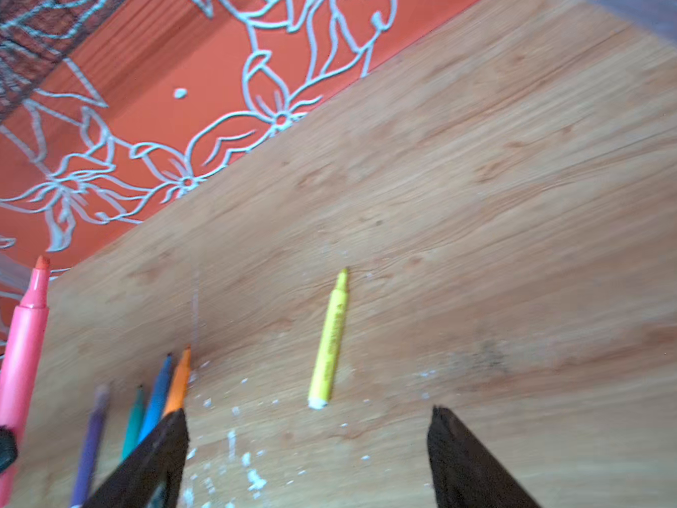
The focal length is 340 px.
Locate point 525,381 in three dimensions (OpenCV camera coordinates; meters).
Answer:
(0.122, 0.078, 0.241)

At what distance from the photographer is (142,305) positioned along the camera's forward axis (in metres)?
0.515

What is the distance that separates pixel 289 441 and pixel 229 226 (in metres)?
0.307

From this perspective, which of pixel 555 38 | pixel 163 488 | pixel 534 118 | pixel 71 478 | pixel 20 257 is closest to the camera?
pixel 163 488

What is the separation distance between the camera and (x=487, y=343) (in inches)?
10.31

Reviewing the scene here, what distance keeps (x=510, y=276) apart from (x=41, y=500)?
1.916 feet

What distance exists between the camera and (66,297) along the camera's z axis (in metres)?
0.676

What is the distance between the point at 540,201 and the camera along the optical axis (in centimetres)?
29.5

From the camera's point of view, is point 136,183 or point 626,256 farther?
point 136,183

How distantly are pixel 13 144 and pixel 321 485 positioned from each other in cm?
72.3

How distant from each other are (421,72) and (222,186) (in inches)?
14.19

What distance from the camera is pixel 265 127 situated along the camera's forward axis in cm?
60.0

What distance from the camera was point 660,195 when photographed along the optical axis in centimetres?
25.6

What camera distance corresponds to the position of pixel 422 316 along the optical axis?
29.4cm

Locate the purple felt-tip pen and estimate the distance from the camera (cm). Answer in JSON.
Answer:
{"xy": [90, 442], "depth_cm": 40.0}

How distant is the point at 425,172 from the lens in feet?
1.216

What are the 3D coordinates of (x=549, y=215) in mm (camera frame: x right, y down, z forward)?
(168, -30, 286)

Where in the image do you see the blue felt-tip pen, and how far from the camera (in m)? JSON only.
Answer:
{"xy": [156, 395], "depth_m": 0.384}

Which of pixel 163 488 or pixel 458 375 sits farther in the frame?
pixel 458 375
